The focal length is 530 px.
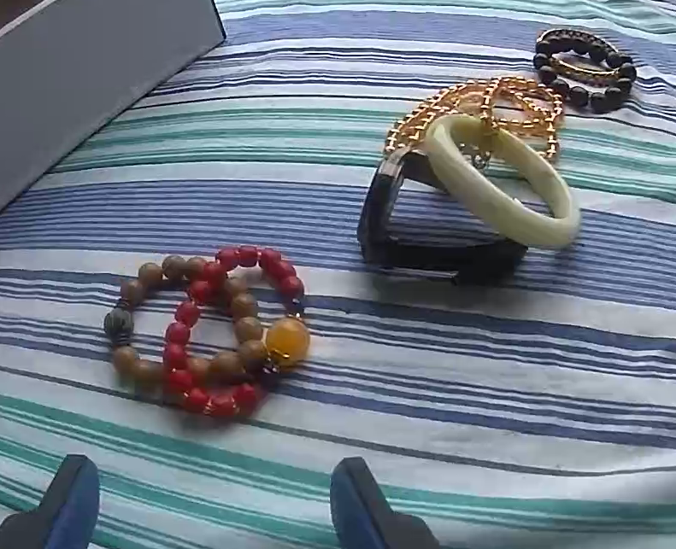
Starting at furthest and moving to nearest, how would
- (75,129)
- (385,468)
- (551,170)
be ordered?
(75,129) > (551,170) > (385,468)

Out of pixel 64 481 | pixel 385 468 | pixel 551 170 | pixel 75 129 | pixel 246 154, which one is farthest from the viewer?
pixel 75 129

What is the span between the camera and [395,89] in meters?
0.306

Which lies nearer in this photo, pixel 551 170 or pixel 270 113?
pixel 551 170

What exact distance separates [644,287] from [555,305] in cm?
4.8

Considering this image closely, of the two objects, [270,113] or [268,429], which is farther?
[270,113]

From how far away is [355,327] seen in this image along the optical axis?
20.8 centimetres

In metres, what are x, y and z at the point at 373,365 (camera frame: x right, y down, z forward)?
(0.014, 0.034, 0.197)

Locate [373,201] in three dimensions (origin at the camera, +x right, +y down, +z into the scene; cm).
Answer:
(1.4, -2.8, 20.2)

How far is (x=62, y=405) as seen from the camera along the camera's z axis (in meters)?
0.197

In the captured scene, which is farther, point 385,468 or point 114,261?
point 114,261

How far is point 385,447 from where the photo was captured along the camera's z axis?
0.582 ft

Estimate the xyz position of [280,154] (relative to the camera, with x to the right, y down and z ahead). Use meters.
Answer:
(-0.029, -0.065, 0.279)

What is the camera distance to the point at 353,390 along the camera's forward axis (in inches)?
7.56

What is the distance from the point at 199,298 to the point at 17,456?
0.106 m

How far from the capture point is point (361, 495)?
0.101 metres

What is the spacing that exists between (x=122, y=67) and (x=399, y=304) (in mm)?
247

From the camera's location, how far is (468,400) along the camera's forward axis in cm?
18.5

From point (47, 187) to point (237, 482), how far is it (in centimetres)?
23.3

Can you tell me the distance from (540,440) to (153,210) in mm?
215

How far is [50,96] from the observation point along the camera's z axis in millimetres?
281

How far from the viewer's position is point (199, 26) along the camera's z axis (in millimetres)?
349

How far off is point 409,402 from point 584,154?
171 mm
